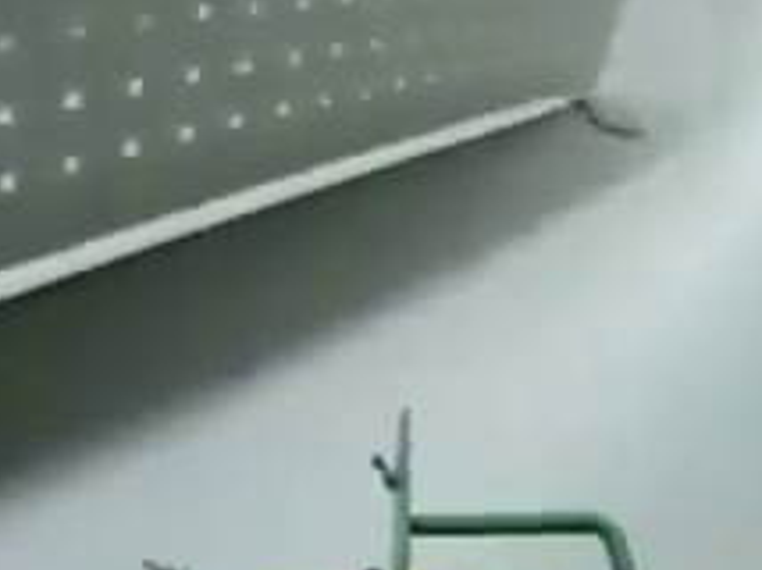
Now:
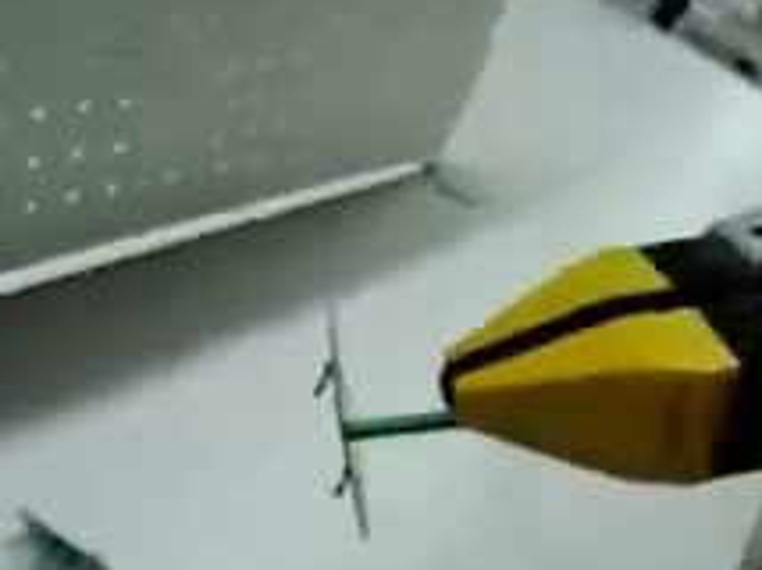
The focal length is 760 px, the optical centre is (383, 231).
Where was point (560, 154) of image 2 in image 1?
[700, 89]
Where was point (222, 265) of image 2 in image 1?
[373, 215]
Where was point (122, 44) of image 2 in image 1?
out of view
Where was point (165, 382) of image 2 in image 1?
[325, 363]
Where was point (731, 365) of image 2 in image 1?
moved
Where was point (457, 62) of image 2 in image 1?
out of view
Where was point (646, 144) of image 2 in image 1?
out of view
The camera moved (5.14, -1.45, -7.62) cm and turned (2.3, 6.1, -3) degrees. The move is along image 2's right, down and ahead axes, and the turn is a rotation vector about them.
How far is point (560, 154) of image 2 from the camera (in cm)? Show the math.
Same point in image 1: (700, 89)
Lens distortion: too large to triangulate
Depth by eye ≈ 80.5 cm
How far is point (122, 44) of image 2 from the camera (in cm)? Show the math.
Same point in image 1: out of view, so can't triangulate
Depth by eye ≈ 33.6 cm
